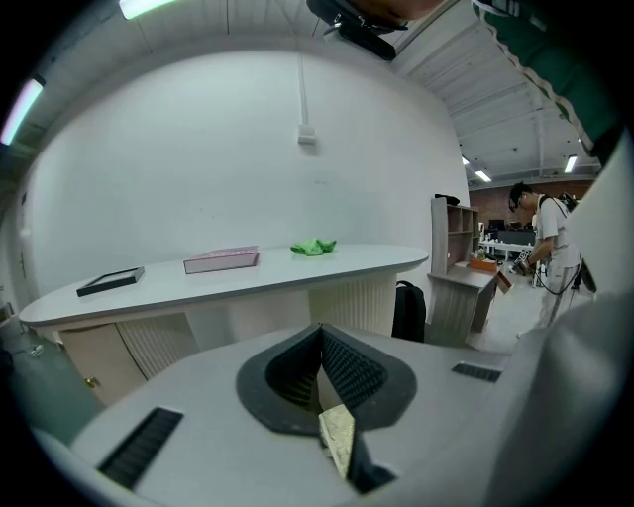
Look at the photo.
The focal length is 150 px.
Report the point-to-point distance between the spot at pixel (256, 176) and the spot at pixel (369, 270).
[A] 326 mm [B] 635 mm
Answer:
[B] 635 mm
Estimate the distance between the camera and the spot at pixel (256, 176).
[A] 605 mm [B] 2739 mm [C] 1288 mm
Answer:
[A] 605 mm
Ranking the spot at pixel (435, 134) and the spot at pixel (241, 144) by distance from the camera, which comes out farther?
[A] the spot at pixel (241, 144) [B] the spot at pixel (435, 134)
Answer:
[B] the spot at pixel (435, 134)
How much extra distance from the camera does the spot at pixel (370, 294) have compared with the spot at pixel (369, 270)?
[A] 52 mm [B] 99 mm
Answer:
[B] 99 mm
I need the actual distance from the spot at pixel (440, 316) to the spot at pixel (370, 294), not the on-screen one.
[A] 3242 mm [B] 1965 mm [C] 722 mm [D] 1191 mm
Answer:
[D] 1191 mm
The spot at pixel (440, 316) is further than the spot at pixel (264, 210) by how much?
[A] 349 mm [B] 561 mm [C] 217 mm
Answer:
[A] 349 mm
